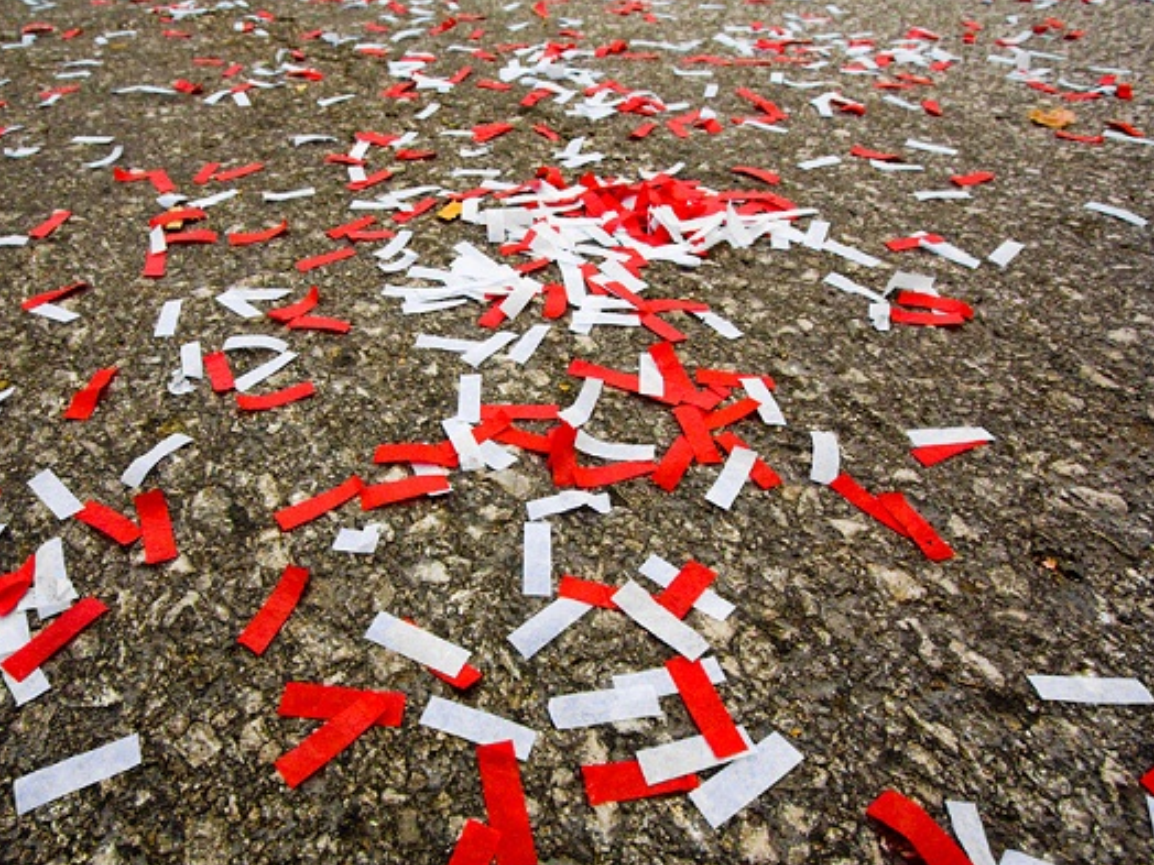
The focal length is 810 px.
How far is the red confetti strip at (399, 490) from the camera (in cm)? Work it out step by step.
Opposite edges: (359, 499), (449, 480)
True span ≈ 5.3 cm
Span in pixels = √((449 - 359)² + (499 - 480)²) = 92 px
Distance from the camera = focal length · true span / span in pixels = 810 · 5.3 / 92 = 46.7 cm
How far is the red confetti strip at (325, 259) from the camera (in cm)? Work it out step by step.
Opposite edges: (296, 268), (354, 249)
True span ≈ 5.1 cm
Span in pixels = √((354 - 296)² + (268 - 249)²) = 61 px
Distance from the camera = focal length · true span / span in pixels = 810 · 5.1 / 61 = 67.7 cm
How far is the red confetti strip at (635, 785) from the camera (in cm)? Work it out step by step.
Opposite edges: (584, 790), (697, 776)
True span ≈ 4.9 cm
Span in pixels = √((697 - 584)² + (790 - 776)²) = 114 px
Distance from the camera = focal length · true span / span in pixels = 810 · 4.9 / 114 = 34.8 cm
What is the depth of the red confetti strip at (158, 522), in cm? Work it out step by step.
Opposite edges: (149, 490), (162, 564)
True span ≈ 4.2 cm
Span in pixels = √((162 - 149)² + (564 - 490)²) = 75 px
Distance from the camera = focal length · true span / span in pixels = 810 · 4.2 / 75 = 45.4 cm
